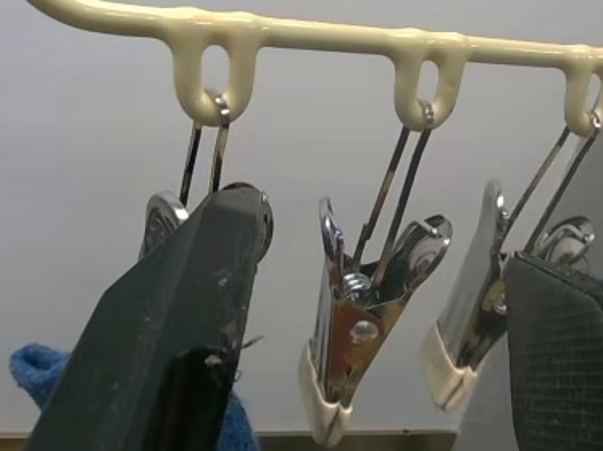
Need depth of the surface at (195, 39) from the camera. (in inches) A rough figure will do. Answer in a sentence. The camera is separated from the surface at (195, 39) by 6 inches.
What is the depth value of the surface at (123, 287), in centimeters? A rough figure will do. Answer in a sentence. The estimated depth of the surface at (123, 287) from the camera is 8 centimeters.
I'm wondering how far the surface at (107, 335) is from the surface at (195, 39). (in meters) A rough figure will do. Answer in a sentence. The surface at (195, 39) and the surface at (107, 335) are 0.09 meters apart.
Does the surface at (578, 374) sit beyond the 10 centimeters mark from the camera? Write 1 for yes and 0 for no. 0
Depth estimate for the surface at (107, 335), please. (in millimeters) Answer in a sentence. The surface at (107, 335) lies at roughly 70 millimeters from the camera.
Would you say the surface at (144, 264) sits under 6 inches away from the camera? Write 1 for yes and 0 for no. 1
